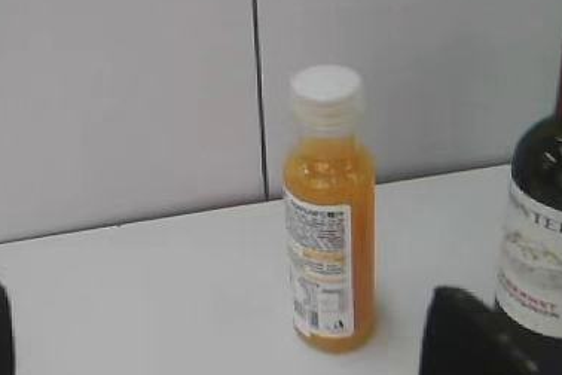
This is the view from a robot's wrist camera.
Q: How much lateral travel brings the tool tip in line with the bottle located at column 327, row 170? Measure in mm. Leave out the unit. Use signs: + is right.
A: 66
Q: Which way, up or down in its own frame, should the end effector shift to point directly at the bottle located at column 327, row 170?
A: down
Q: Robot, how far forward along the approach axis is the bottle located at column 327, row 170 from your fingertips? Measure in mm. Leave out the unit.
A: 272
